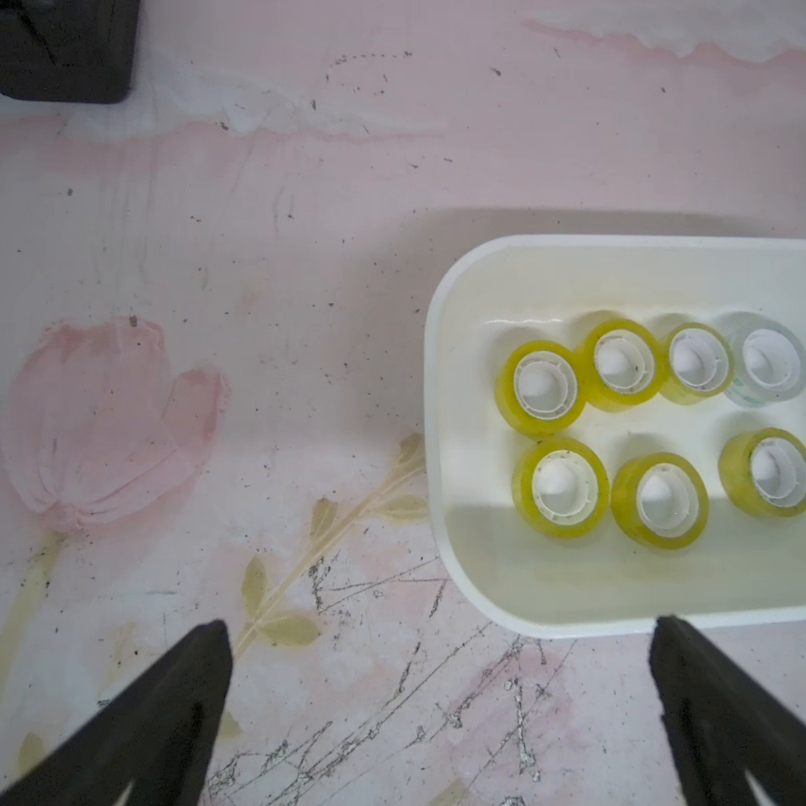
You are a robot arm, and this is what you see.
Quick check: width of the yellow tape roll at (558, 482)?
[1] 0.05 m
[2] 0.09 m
[1]
